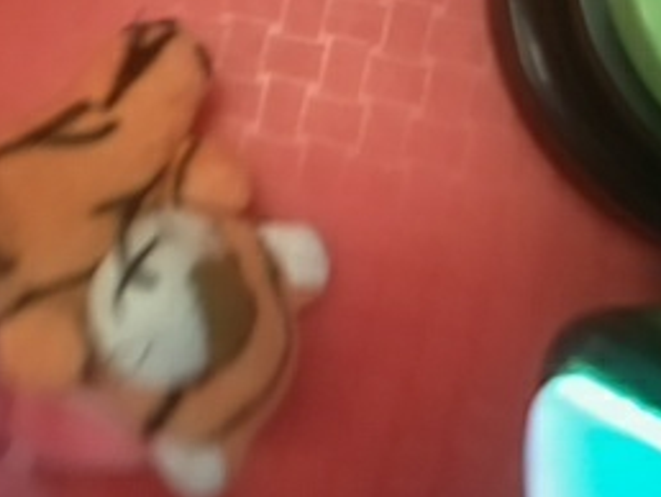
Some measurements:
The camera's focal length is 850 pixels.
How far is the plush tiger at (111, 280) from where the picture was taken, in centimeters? 10.5 cm
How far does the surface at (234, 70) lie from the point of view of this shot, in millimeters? 136 mm
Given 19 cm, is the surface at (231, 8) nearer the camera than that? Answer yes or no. yes
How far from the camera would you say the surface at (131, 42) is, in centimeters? 11.6 cm
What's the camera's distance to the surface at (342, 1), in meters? 0.136 m
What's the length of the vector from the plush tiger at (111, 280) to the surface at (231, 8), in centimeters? 5.4 cm
